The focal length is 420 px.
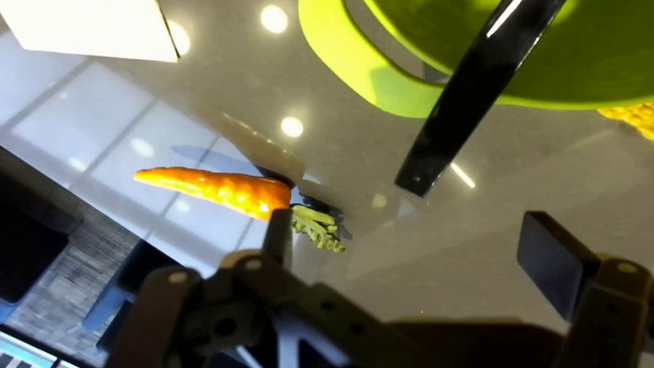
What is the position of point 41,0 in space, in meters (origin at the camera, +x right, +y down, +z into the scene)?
(-0.223, -0.144, 0.334)

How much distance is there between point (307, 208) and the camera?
16.08 inches

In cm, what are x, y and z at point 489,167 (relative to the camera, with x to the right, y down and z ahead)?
(12.6, -1.3, 32.8)

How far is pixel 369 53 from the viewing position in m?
0.193

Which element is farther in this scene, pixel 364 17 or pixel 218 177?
pixel 218 177

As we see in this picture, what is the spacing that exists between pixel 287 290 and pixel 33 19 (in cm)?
38.2

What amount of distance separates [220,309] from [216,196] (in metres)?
0.284

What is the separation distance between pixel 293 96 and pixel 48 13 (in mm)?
209

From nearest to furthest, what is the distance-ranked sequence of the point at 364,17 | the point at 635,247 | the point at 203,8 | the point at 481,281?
1. the point at 364,17
2. the point at 203,8
3. the point at 635,247
4. the point at 481,281

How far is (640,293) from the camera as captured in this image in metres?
0.102

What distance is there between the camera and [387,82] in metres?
0.203

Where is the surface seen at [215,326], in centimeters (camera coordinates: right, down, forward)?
(-3.0, 3.8, 11.3)

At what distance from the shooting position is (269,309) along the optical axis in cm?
9.8

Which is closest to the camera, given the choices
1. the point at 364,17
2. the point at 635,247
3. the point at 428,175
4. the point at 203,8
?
the point at 428,175

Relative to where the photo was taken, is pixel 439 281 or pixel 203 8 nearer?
pixel 203 8

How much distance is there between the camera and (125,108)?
0.409 meters

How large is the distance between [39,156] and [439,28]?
51.5 centimetres

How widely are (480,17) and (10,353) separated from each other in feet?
15.299

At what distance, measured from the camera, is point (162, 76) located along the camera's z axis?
0.364m

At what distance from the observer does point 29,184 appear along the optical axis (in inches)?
92.50

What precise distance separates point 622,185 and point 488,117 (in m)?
0.110

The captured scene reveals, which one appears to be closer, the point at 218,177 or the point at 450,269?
the point at 218,177

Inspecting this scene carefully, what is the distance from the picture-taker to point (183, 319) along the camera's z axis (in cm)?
9.6
